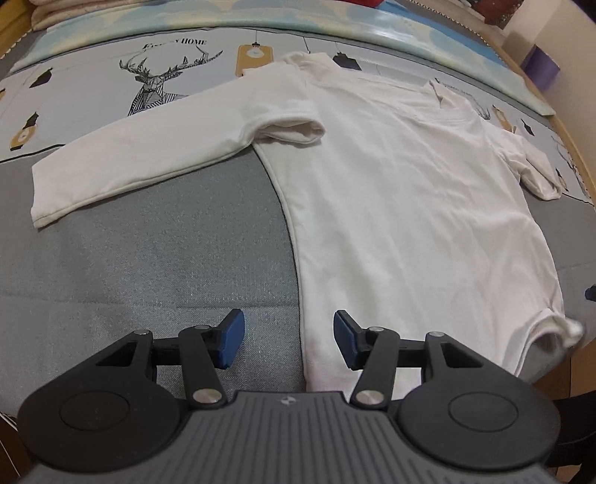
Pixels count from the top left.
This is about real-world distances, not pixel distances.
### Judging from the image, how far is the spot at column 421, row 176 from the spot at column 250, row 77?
28.3 cm

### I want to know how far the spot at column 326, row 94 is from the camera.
36.7 cm

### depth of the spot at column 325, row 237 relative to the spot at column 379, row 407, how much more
21.2 cm

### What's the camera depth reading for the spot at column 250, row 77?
35.3 cm

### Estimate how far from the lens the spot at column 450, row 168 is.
35.4 cm

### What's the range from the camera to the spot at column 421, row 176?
33.0 cm

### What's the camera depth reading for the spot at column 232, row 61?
37.1 cm

